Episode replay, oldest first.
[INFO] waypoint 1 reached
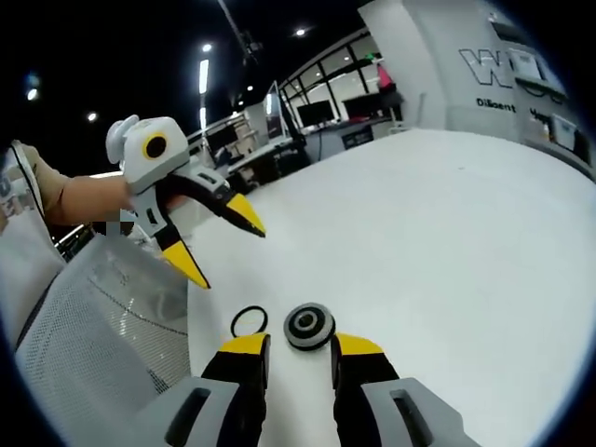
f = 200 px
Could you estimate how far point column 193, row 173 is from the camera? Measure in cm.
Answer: 18.2
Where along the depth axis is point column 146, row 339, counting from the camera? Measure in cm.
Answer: 20.6
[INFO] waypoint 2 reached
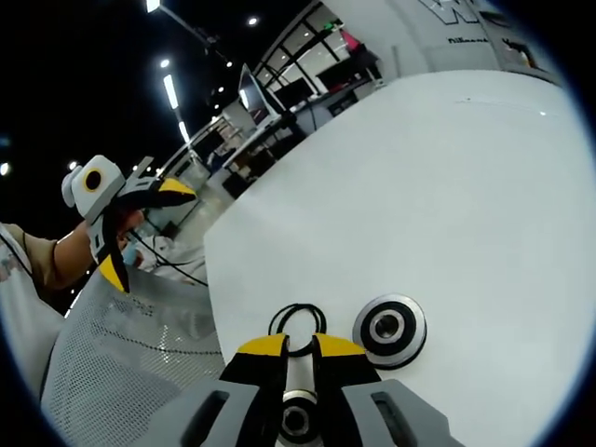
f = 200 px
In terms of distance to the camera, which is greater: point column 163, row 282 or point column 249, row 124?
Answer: point column 249, row 124
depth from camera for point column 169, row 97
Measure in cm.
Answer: 181.8
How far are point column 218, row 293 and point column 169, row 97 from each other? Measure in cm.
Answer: 313.5
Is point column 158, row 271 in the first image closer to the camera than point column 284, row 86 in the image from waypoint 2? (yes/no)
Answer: yes
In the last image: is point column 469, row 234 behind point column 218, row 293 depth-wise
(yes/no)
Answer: no
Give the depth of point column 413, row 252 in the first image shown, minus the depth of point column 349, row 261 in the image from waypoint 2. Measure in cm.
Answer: 3.1
